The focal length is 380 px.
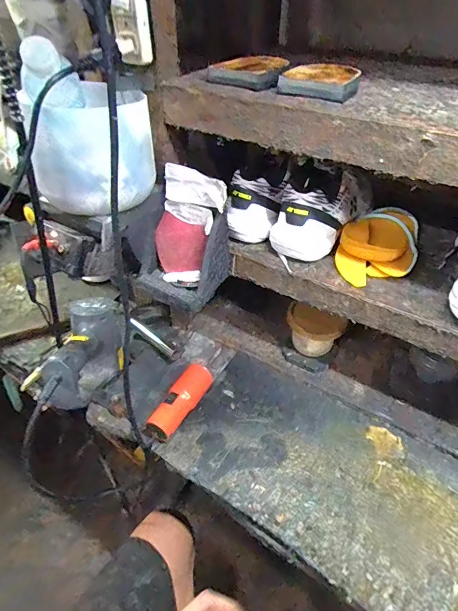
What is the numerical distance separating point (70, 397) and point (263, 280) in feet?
0.999

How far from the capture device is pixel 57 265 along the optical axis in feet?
1.585

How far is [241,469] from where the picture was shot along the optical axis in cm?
52.6

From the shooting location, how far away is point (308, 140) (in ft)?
1.301

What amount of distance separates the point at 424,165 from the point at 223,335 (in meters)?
0.447

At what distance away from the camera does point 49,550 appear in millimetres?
1026

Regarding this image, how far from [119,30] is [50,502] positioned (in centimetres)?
117.7

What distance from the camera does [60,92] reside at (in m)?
0.381

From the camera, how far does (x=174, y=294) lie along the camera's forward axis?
523 mm

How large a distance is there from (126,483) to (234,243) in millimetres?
850

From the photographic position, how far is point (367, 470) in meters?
0.530

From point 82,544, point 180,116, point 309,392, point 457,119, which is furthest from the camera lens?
point 82,544

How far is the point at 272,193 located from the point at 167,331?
0.348m

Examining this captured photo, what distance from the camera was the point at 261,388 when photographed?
0.627 m

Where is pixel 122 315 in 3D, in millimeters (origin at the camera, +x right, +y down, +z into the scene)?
(-175, 16, 631)

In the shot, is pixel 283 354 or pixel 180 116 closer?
pixel 180 116

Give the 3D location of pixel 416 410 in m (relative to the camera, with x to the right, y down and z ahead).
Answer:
(0.287, 0.161, 0.586)

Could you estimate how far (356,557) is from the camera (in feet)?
1.482

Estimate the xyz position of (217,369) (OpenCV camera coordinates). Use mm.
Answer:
(-19, 111, 662)

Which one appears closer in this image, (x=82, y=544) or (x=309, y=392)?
(x=309, y=392)

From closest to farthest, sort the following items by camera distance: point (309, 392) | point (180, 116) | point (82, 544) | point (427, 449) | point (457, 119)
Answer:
point (457, 119) < point (180, 116) < point (427, 449) < point (309, 392) < point (82, 544)

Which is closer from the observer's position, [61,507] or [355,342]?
[355,342]

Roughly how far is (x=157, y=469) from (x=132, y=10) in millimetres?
1052
